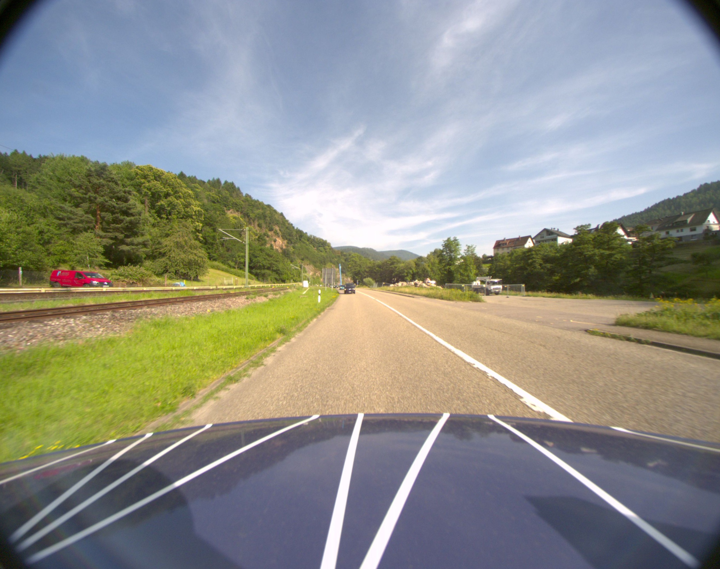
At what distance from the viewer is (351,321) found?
1154 centimetres

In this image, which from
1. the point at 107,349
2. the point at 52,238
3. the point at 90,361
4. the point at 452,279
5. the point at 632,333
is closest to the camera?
the point at 90,361

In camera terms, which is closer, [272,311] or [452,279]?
[272,311]

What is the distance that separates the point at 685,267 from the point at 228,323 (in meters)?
117

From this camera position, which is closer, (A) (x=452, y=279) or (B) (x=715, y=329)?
(B) (x=715, y=329)

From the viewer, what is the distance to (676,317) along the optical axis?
24.6 ft

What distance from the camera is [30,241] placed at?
24.9 metres

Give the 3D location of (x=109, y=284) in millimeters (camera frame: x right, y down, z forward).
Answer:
(-25441, -285, 25497)

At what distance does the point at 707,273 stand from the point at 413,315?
9300cm

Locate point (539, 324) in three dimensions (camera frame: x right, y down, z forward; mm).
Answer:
(6655, 1402, 9434)

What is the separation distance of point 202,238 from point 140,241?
33.1m

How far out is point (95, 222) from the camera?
129 ft

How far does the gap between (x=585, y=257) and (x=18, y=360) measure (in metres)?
102

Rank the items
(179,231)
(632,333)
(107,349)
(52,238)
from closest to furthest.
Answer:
(107,349) → (632,333) → (52,238) → (179,231)

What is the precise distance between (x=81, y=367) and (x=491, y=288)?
168 ft

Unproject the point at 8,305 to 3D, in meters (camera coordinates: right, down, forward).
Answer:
(-13.31, 0.68, 9.54)

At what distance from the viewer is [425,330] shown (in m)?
9.07

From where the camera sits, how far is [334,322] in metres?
11.7

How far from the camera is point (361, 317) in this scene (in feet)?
41.8

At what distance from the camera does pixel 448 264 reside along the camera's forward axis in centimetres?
6981

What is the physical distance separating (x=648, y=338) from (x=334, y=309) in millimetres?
14785

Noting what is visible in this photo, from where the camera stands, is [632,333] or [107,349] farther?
[632,333]

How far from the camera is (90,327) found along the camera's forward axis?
21.0ft
